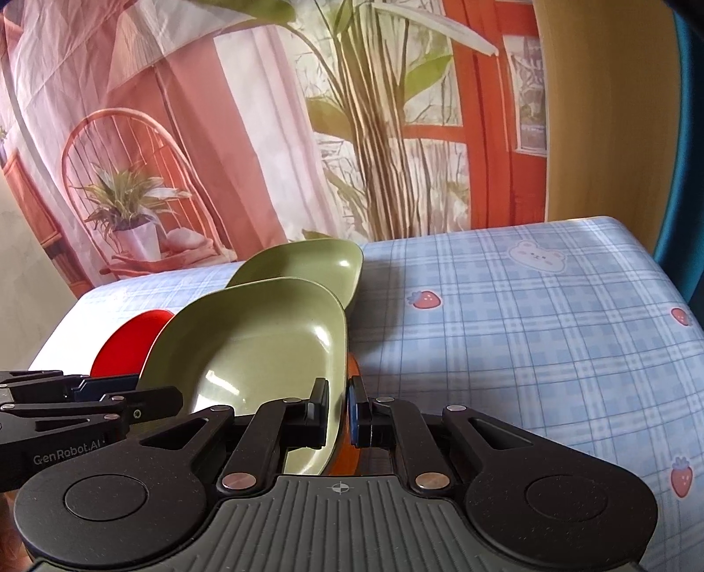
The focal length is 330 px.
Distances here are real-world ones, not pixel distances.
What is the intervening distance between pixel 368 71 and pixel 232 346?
0.334 meters

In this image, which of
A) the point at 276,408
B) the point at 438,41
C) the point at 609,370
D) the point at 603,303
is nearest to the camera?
the point at 276,408

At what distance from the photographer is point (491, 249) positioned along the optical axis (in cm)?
33.2

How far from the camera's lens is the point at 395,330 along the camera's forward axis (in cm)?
27.8

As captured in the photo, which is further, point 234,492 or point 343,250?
point 343,250

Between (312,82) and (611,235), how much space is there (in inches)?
16.29

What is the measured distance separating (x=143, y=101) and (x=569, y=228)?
631 mm

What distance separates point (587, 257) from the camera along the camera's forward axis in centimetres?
27.9

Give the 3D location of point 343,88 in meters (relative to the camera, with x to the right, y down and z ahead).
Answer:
(0.004, -0.262, 0.334)

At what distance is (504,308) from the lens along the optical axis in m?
0.263

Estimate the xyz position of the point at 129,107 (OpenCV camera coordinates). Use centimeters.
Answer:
(-33.9, -32.0, 37.4)

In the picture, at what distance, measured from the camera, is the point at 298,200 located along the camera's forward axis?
46.6 cm

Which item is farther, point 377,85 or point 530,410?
point 377,85

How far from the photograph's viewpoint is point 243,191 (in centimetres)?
47.3

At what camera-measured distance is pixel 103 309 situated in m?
0.465

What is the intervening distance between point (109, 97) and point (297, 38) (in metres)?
0.340

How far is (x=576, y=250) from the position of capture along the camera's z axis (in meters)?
0.294

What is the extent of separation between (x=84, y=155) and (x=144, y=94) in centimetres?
22.7

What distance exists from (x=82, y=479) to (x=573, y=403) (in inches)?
10.13

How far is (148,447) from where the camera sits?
0.061m

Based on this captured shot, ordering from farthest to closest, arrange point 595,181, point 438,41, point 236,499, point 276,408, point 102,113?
point 102,113 → point 595,181 → point 438,41 → point 276,408 → point 236,499

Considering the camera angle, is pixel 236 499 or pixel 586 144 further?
pixel 586 144

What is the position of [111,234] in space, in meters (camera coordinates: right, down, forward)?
(-0.509, -0.160, 0.592)
